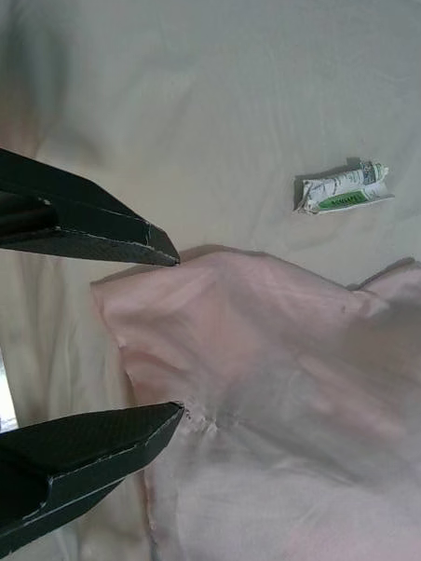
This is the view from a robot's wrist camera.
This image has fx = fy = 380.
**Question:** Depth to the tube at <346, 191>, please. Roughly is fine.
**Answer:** Around 388 mm

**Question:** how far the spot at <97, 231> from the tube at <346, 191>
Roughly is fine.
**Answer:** Around 360 mm

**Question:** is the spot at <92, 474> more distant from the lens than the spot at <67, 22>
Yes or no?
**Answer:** No

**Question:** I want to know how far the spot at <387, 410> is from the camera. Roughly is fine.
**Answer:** Around 274 mm

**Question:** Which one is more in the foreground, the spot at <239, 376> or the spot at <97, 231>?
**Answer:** The spot at <97, 231>

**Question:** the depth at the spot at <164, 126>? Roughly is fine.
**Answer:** Around 292 mm

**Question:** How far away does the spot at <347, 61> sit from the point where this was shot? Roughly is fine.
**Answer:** Around 398 mm

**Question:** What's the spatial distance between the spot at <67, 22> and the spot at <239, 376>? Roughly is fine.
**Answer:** Around 265 mm

